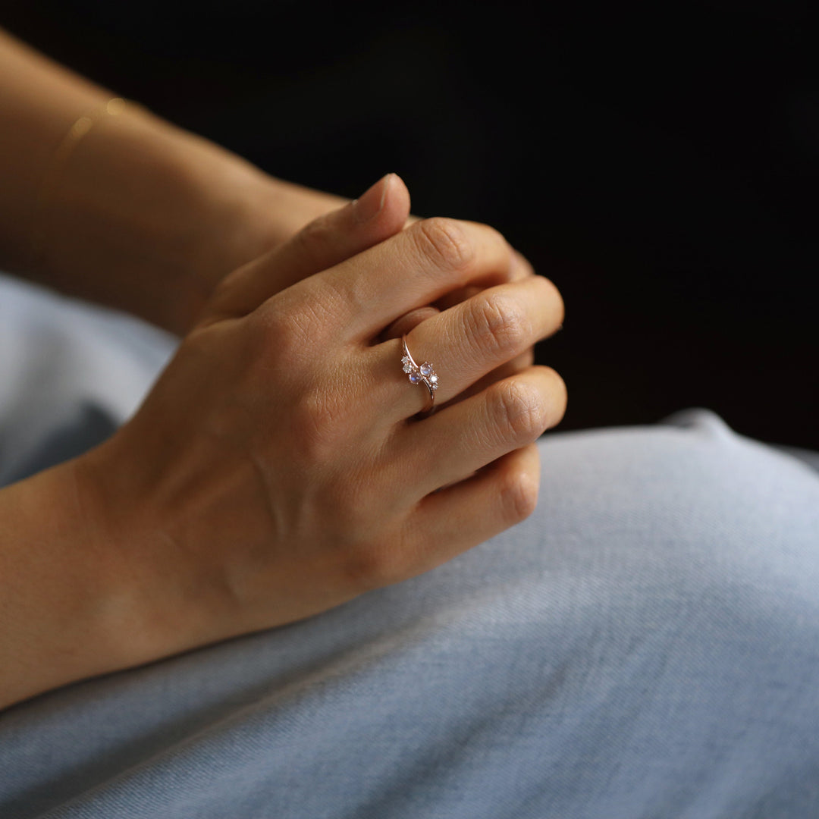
Of the ring at column 420, row 376 and the gold bracelet, the camera is farther from the gold bracelet.
The longest measurement of the ring at column 420, row 376 is around 1.6cm.
As the crow flies, the gold bracelet at column 62, row 162 to the ring at column 420, row 376 is 16.1cm.
